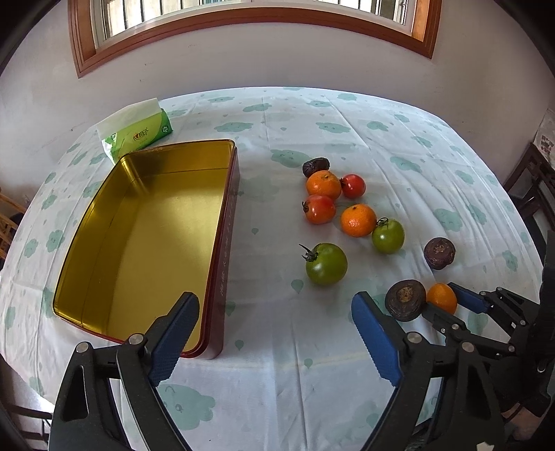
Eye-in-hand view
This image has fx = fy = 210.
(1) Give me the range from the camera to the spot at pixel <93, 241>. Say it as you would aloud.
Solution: Nineteen centimetres.
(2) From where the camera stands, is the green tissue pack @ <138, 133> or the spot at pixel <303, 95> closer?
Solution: The green tissue pack @ <138, 133>.
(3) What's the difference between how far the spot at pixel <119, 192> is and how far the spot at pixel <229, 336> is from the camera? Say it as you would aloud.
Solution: Eight centimetres.
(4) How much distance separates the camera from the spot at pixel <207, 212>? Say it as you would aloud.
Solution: Twenty-four centimetres.
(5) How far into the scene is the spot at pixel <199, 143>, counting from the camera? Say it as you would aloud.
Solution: Twenty-four centimetres.
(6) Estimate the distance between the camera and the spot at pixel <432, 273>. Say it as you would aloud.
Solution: Twenty centimetres.
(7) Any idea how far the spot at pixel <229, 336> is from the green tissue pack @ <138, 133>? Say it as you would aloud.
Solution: Thirty-seven centimetres.
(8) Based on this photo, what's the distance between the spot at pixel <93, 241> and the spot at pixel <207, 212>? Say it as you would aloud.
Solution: Fifteen centimetres.
